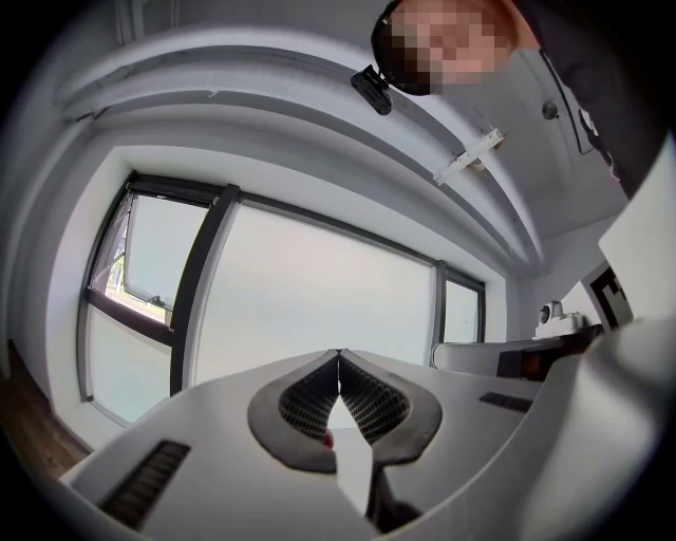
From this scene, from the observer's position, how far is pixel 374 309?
1.029 m

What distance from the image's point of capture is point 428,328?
1.185 m

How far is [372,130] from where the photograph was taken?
556 millimetres

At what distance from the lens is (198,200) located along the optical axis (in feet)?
2.230

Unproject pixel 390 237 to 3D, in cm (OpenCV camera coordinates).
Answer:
(36.0, -23.8, 104.9)

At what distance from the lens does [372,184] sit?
0.760 meters

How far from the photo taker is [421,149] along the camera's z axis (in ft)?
1.938

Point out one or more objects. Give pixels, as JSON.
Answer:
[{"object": "large dark-framed window", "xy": [318, 297]}]

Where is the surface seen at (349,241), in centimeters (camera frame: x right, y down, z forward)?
(7.5, -20.3, 104.5)

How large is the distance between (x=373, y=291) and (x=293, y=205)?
74.1 cm

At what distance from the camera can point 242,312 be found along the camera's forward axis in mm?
745

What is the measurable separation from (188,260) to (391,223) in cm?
110.2

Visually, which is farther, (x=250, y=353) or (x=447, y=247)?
(x=447, y=247)

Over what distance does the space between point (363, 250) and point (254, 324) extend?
0.812m

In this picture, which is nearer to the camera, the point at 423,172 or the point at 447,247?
the point at 423,172

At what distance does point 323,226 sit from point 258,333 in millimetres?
723

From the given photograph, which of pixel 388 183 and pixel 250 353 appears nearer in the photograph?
pixel 250 353

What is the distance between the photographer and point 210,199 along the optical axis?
2.308ft
